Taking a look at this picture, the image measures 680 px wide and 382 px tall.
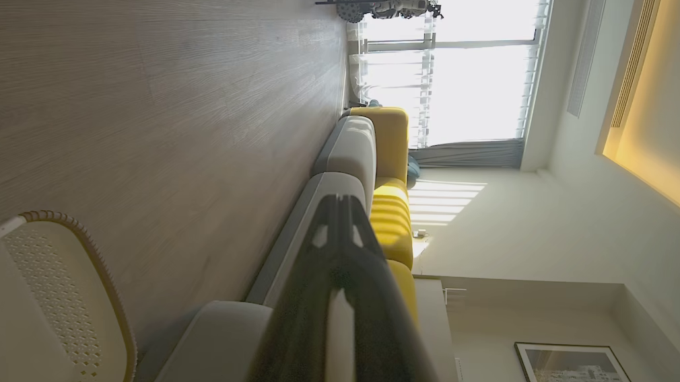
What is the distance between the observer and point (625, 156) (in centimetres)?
286.3

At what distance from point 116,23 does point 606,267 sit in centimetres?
320.8

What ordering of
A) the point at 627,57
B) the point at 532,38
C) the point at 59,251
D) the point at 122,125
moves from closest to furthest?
1. the point at 59,251
2. the point at 122,125
3. the point at 627,57
4. the point at 532,38

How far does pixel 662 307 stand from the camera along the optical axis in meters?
2.14

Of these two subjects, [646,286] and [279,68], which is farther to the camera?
[646,286]

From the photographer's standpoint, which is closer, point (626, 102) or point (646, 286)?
point (646, 286)

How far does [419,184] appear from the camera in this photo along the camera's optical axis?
3.58 metres

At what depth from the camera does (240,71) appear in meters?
1.04

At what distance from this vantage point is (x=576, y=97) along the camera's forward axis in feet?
10.58

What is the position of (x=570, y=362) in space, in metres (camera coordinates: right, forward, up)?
(1.461, 2.065, -1.091)

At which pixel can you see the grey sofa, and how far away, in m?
(351,155), 1.991 m

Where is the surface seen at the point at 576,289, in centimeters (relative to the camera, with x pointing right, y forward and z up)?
(171.4, 234.1, -71.8)

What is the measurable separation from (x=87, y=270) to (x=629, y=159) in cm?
381.0

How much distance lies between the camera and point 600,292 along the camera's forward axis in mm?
2346

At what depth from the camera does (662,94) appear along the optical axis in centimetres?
240.1

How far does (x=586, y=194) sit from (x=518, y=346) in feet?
6.07

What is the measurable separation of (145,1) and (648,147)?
3.60 metres

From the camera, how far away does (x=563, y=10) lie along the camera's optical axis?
119.72 inches
